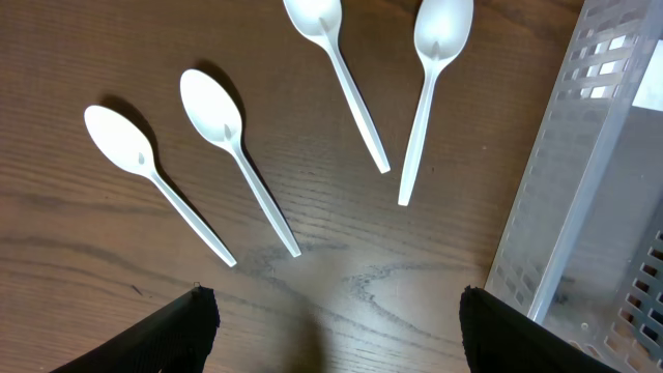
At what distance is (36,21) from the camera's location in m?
0.260

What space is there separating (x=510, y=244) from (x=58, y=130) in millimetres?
381

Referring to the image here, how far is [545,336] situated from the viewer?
6.5cm

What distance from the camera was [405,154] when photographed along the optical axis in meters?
0.263

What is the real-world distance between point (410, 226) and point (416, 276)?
0.045 meters

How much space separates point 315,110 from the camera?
0.260 metres

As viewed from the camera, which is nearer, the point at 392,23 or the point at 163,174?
the point at 392,23

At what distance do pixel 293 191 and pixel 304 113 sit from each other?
0.063 m

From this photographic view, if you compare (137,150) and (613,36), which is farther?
(137,150)

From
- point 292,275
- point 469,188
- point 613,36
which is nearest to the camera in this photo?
point 613,36

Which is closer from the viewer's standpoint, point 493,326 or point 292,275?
point 493,326

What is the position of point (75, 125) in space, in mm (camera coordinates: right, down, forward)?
(-216, -51, 277)

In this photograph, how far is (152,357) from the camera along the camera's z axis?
0.227 ft

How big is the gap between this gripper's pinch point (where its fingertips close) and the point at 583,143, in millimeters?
183

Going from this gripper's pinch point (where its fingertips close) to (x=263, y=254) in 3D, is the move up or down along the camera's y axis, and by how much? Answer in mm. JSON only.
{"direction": "down", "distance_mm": 24}

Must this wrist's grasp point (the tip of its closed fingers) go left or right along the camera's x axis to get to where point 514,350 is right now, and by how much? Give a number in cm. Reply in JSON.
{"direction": "right", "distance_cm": 3.8}

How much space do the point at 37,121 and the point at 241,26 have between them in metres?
0.193

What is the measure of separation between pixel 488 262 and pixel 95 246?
1.132 ft

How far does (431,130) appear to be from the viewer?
0.257 meters

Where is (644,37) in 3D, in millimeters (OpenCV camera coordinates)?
(153, -74, 165)

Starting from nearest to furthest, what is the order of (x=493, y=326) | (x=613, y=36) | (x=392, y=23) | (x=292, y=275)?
(x=493, y=326)
(x=613, y=36)
(x=392, y=23)
(x=292, y=275)

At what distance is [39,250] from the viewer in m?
0.307

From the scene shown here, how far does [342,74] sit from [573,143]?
0.522 feet

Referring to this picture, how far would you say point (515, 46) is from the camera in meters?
0.239

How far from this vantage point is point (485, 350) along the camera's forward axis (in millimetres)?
81

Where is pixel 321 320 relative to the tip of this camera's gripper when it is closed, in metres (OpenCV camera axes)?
(-0.010, 0.086, 0.207)

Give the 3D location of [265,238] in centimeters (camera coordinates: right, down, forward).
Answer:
(-5.8, 4.4, 28.7)
